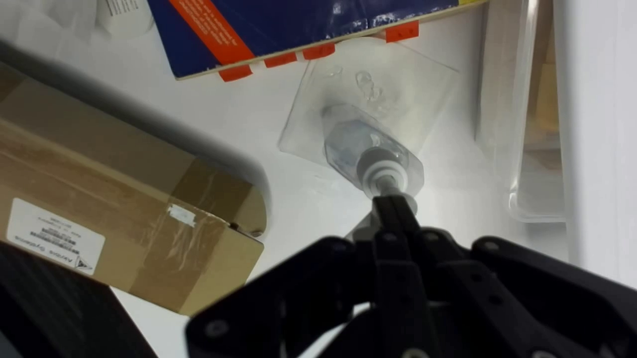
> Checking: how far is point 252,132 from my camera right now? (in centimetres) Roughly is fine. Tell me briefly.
Somewhere near 34 cm.
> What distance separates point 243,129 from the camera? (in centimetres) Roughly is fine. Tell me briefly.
34 cm or so.
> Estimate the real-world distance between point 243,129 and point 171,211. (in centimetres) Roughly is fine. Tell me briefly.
About 10 cm apart.
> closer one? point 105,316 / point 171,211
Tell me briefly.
point 171,211
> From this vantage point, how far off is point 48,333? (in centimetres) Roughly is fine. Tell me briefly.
Estimated at 138 cm.
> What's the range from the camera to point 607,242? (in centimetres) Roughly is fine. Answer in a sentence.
The camera is 24 cm from point 607,242.
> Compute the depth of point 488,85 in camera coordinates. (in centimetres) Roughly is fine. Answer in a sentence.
The depth is 30 cm.
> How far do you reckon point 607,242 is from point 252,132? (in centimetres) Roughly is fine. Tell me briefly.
Around 28 cm.
